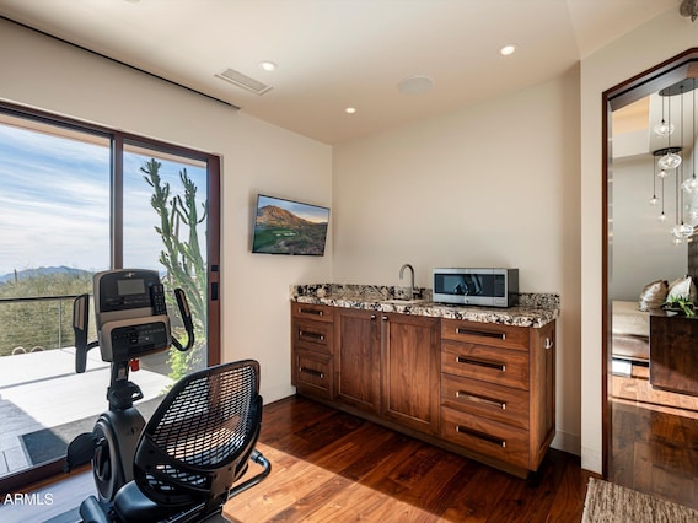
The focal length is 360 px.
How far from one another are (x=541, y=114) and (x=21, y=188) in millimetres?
3451

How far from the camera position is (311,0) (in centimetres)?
182

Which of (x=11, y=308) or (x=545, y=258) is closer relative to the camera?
(x=11, y=308)

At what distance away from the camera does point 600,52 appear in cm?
215

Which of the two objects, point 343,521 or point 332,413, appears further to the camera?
point 332,413

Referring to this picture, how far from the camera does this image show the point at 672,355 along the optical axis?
139 inches

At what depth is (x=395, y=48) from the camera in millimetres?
2204

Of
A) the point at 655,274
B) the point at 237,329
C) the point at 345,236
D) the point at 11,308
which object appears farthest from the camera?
the point at 655,274

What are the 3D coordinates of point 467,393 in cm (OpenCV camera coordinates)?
(78, 87, 233)

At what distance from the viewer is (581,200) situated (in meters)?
2.25

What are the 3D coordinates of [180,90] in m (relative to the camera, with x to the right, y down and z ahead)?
(-1.29, -1.32, 2.78)

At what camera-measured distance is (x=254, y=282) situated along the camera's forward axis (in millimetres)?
3278

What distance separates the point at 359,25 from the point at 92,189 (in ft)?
6.56

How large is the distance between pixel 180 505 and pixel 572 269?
257cm

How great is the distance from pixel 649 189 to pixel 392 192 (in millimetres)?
5491

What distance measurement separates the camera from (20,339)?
2.18 metres

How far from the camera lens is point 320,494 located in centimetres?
204

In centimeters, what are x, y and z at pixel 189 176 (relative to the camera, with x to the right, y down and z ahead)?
(-129, -69, 294)

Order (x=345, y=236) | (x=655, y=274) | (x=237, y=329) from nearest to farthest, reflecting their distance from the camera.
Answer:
(x=237, y=329)
(x=345, y=236)
(x=655, y=274)

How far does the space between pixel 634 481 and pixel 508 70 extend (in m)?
2.71

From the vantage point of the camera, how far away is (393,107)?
9.96 ft

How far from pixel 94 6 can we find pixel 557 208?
3042 millimetres

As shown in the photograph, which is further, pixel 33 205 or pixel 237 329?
pixel 237 329
